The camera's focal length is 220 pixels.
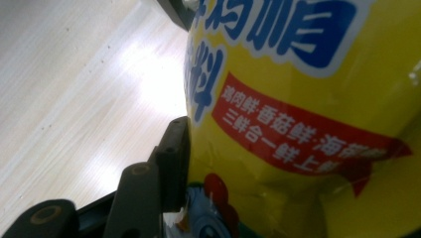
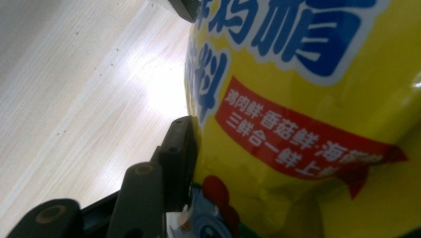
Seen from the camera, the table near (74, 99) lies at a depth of 197 mm.
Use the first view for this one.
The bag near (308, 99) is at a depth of 50 mm.
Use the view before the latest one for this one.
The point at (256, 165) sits 60 mm from the camera.
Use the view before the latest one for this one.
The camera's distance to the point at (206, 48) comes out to 69 mm.
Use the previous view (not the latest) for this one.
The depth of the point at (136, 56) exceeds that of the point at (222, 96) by 186 mm.
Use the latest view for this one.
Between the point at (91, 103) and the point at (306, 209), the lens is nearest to the point at (306, 209).
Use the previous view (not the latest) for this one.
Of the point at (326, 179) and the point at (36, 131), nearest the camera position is the point at (326, 179).
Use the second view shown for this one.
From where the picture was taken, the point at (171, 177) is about 81 mm away.
